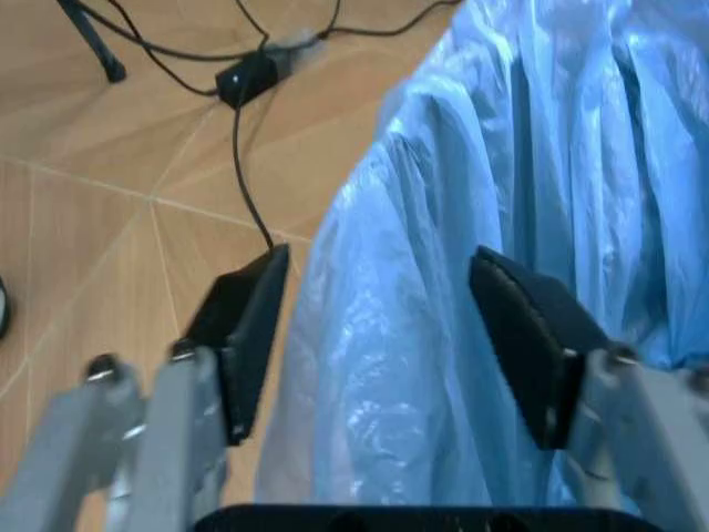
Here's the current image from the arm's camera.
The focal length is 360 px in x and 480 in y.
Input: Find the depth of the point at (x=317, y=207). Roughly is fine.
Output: ~0.47 m.
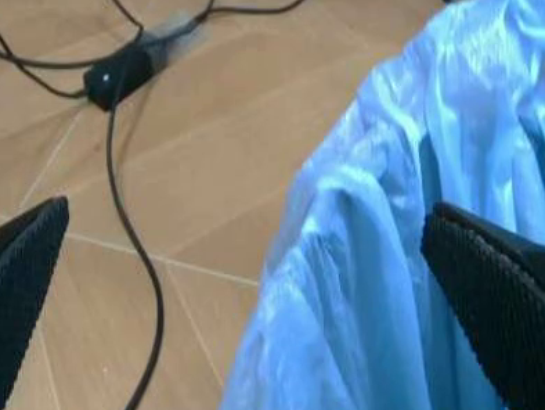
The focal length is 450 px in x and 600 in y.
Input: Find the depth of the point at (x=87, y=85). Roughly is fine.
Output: ~0.61 m.
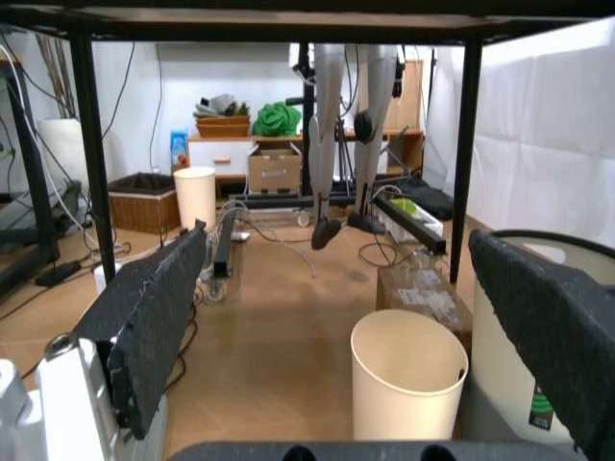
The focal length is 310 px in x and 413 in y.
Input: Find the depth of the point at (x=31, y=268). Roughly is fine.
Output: ~1.40 m.
